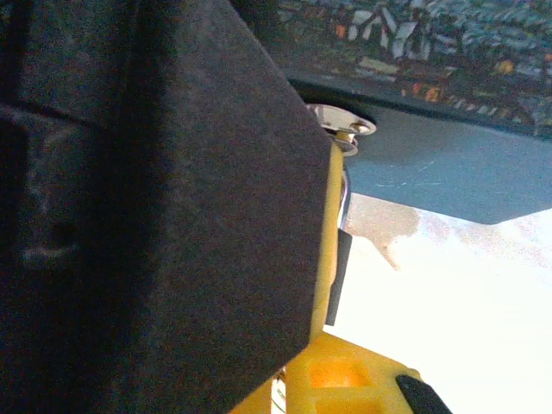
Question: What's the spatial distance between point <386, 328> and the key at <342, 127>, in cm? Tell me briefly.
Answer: 8.5 cm or so.

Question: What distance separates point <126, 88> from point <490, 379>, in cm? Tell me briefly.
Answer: Somewhere around 15.5 cm.

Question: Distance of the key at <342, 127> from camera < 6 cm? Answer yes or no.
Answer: no

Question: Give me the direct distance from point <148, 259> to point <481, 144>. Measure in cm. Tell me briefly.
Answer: approx 8.1 cm

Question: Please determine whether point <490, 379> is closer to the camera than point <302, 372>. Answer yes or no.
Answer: no

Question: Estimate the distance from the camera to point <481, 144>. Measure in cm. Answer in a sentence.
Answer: It's 8.2 cm away.

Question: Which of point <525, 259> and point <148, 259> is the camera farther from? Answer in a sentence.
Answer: Point <525, 259> is further.

